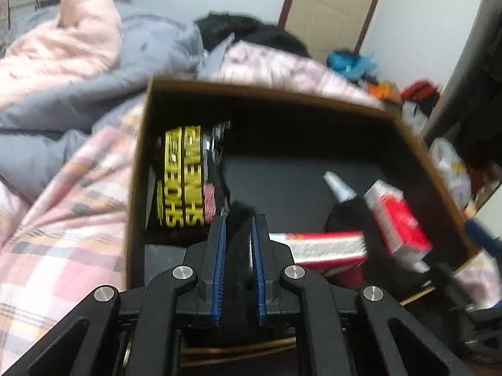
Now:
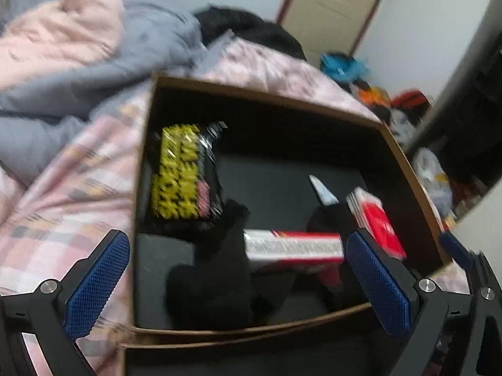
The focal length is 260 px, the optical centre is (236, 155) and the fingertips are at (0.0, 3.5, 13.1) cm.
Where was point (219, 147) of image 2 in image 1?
[225, 149]
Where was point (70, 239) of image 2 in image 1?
[71, 253]
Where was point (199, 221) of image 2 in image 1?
[205, 228]
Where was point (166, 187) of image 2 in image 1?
[170, 194]
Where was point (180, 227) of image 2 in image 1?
[185, 235]
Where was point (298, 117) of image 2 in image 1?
[307, 114]
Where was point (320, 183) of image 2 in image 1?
[335, 180]
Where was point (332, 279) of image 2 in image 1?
[354, 281]
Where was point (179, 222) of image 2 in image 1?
[184, 229]
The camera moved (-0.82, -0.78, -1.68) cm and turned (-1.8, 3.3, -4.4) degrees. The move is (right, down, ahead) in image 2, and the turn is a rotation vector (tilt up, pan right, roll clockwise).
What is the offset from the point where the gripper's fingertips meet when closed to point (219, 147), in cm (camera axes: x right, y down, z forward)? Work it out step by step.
Same point in image 1: (225, 149)
Lens distortion: small
Without the rotation = (225, 149) rotated by (1.8, -3.3, 4.4) degrees = (211, 139)
Parallax in x = 211 − 219 = -8 px, too small to triangulate
Estimated depth ≈ 34.9 cm
Right of the camera = (x − centre x) × depth ÷ focal length = (219 − 236) × 34.9 ÷ 260 = -2.3 cm
Down from the camera = (y − centre y) × depth ÷ focal length = (147 − 155) × 34.9 ÷ 260 = -1.1 cm
Offset = (right, down, depth) − fingertips = (-2.3, -1.1, 34.9) − (0.0, 3.5, 13.1) = (-2.3, -4.6, 21.8) cm
Is that point where the fingertips would close? no
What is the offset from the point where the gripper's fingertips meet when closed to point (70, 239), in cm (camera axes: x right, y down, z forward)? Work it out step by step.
Same point in image 1: (71, 253)
Lens distortion: too large to triangulate
Estimated depth ≈ 19.3 cm
Right of the camera ≈ -15.2 cm
Down from the camera ≈ 7.7 cm
Offset = (right, down, depth) − fingertips = (-15.2, 7.7, 19.3) − (0.0, 3.5, 13.1) = (-15.2, 4.2, 6.2) cm
Is that point where the fingertips would close? no
